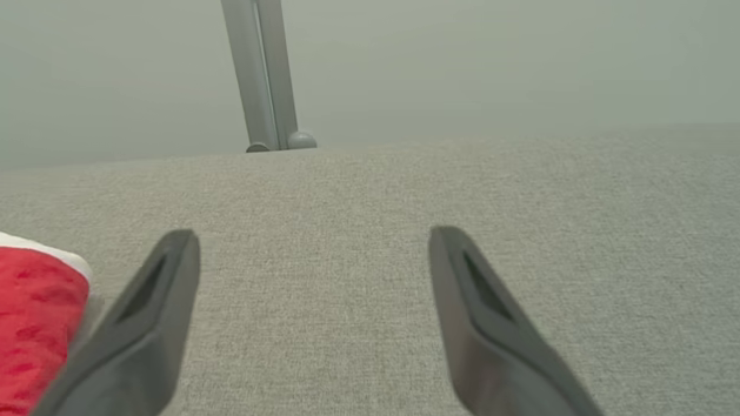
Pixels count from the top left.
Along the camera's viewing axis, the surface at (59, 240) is 14 inches out.
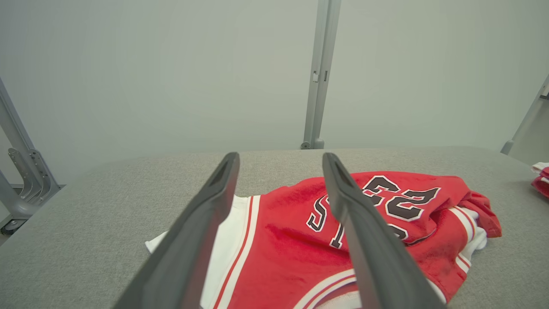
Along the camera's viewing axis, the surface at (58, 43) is 22 inches out.
